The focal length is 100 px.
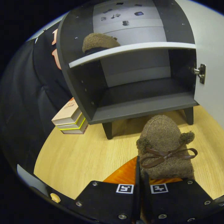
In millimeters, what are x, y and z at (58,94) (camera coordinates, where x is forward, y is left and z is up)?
(791, 474, 175)

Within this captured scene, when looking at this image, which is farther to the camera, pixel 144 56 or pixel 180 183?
pixel 144 56

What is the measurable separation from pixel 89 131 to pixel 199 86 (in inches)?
18.60

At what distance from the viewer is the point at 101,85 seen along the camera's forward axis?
0.429m

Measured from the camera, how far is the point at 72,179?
26.1 cm

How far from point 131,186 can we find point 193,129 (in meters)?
0.346

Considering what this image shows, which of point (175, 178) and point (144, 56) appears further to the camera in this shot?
point (144, 56)

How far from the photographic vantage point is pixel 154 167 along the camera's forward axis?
0.087 m

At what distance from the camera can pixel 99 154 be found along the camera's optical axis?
333 millimetres

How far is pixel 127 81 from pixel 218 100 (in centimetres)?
42.4

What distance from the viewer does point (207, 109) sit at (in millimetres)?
166

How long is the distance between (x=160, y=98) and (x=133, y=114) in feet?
0.380

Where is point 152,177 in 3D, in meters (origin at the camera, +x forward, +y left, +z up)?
(0.076, -0.035, -0.077)

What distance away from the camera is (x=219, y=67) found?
8.9 cm

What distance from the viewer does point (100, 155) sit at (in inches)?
12.93

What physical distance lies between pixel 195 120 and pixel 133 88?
311 millimetres

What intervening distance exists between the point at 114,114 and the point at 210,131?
0.343m

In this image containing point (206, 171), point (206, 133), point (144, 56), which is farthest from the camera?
point (144, 56)

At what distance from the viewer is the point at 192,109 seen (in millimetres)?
258

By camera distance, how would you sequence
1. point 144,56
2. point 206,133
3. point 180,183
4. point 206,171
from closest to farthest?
point 180,183 → point 206,171 → point 206,133 → point 144,56

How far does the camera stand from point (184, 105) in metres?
0.233

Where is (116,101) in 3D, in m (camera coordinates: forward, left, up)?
(0.365, -0.016, 0.043)

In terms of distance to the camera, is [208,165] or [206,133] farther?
[206,133]
